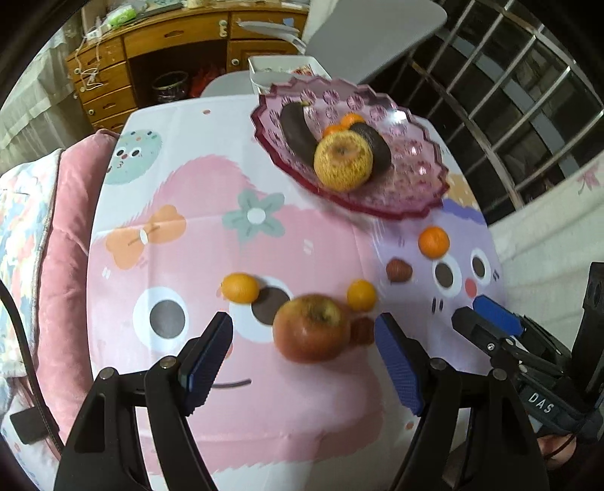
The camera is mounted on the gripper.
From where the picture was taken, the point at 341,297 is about 0.247 meters away.
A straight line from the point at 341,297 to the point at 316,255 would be 0.054 meters long.
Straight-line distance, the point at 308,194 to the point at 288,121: 0.099 meters.
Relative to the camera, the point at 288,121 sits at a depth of 0.255 meters.
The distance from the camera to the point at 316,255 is 0.258 meters.
